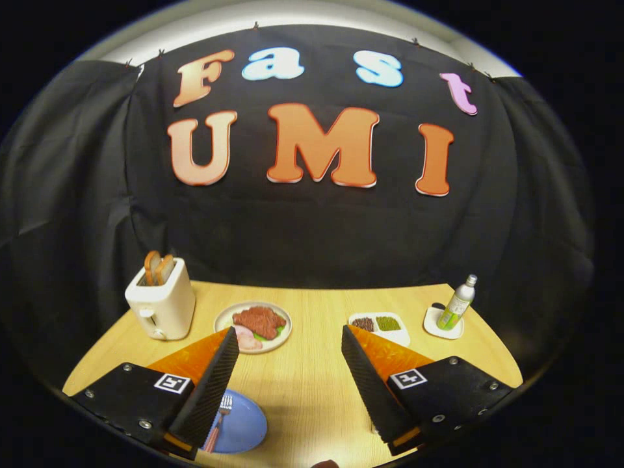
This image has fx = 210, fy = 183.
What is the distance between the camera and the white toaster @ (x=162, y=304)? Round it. Around 35 centimeters.
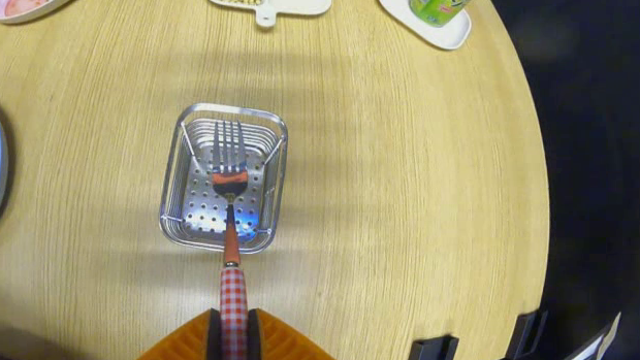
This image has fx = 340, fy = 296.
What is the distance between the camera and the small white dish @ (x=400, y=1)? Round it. Around 39 centimeters.
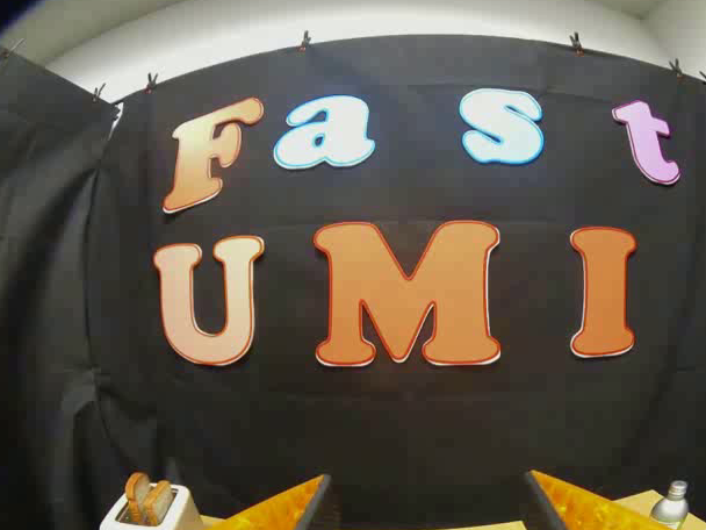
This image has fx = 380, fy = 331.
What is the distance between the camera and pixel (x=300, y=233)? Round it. Around 78 centimeters.
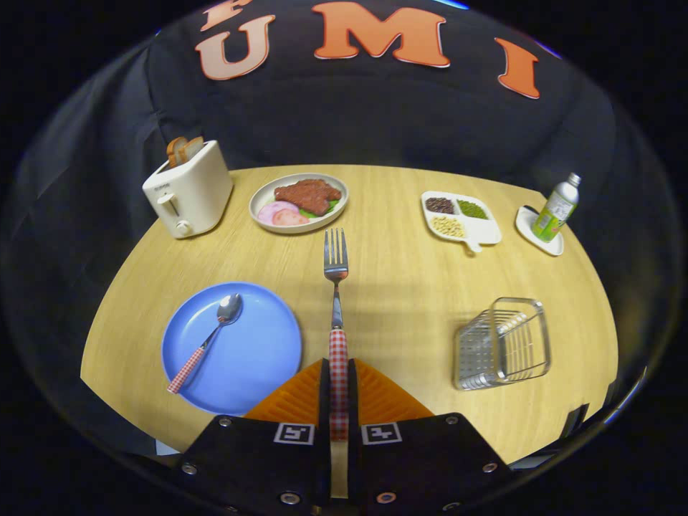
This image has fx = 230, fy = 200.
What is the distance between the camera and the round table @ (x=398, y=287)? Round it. Around 33 centimeters.
